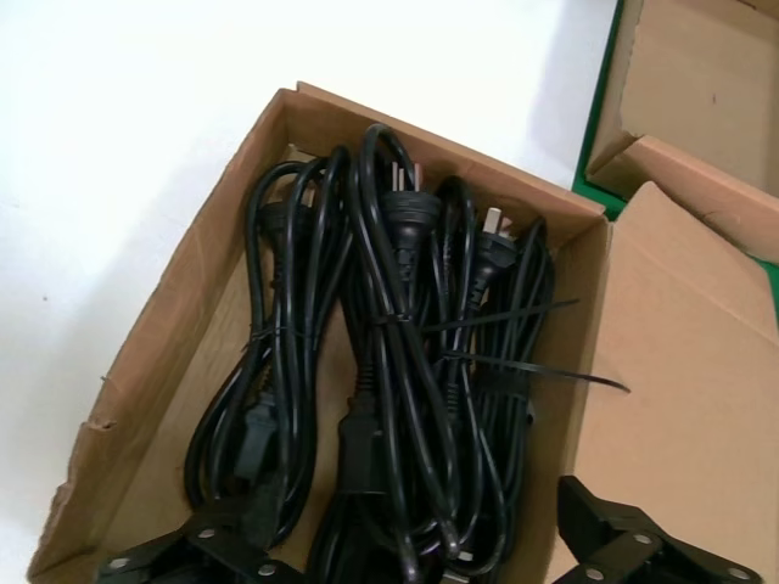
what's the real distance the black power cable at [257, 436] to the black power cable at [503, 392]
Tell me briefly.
About 4.7 inches.

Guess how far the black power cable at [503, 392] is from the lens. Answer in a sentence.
I'd say 9.4 inches.

